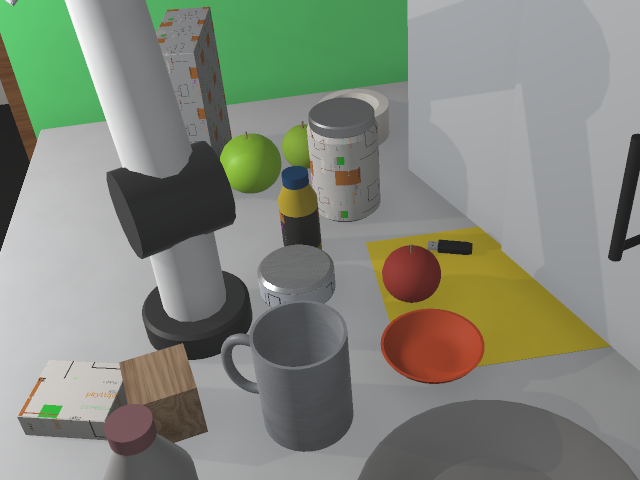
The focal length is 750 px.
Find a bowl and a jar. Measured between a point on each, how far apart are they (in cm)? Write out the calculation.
Bowl: at (432, 345), depth ≈ 76.1 cm
Jar: at (344, 158), depth ≈ 88.7 cm
Difference in the image plane ≈ 21.9 cm
Depth difference = 88.7 - 76.1 = 12.6 cm
Distance = sqrt(difference in the image plane^2 + depth difference^2) = sqrt(21.9^2 + 12.6^2) = 25.3 cm
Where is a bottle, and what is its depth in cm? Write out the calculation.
Pixel: (299, 209)
Opposite edges: (294, 166), (302, 244)
Apparent size = sqrt((302 - 294)^2 + (244 - 166)^2) = 78 px
Physical size ≈ 9.2 cm
Distance = focal length * physical size / apparent size = 750 * 9.2 / 78 = 88.5 cm
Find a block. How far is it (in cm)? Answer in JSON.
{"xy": [166, 392], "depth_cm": 66.3}
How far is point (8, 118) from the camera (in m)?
3.230
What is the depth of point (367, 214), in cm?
94.5
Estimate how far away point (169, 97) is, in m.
0.677
